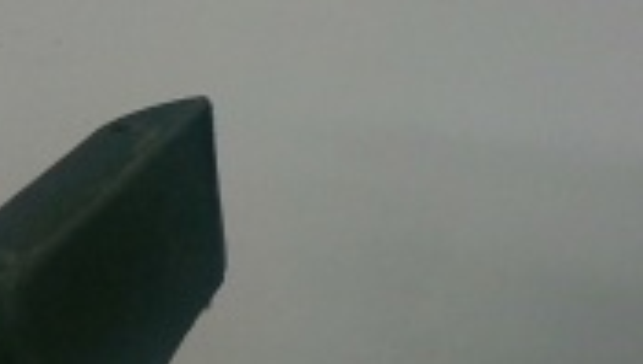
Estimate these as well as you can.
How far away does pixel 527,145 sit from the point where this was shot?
~6.9 inches.
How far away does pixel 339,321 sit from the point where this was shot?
~6.7 inches.
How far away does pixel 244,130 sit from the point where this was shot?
~8.0 inches.
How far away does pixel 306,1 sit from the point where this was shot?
~8.6 inches.
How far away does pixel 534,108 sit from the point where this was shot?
~7.1 inches.
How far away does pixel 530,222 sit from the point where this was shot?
~6.5 inches.
